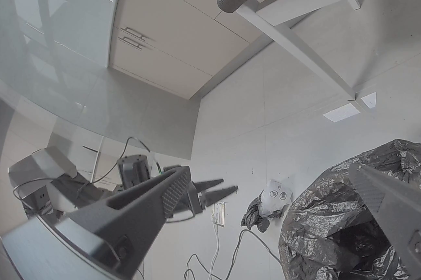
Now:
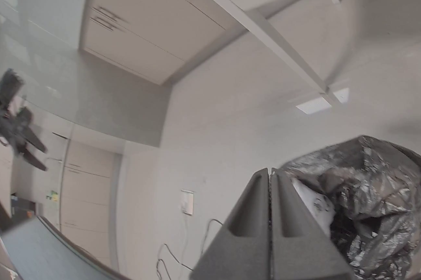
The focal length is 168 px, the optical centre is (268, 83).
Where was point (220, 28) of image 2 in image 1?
[244, 42]
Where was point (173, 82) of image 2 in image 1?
[201, 96]
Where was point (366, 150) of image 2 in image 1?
[402, 152]
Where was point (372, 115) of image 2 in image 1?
[402, 119]
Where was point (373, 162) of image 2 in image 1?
[409, 164]
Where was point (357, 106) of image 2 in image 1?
[386, 110]
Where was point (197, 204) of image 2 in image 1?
[229, 215]
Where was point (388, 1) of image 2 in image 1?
[408, 2]
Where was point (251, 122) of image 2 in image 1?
[281, 132]
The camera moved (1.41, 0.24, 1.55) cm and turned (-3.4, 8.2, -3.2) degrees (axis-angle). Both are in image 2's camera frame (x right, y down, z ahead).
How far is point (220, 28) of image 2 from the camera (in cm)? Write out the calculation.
Same point in image 1: (244, 42)
Lens distortion: small
Corrected for the turn = (244, 42) rotated by (3.4, -8.2, 3.2) degrees = (221, 28)
Disparity in x = 221 - 220 = 1 px, too small to triangulate
Estimated depth ~ 80.3 cm
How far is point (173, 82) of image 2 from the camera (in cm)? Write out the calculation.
Same point in image 1: (201, 96)
Lens distortion: too large to triangulate
Estimated depth ~ 128.5 cm
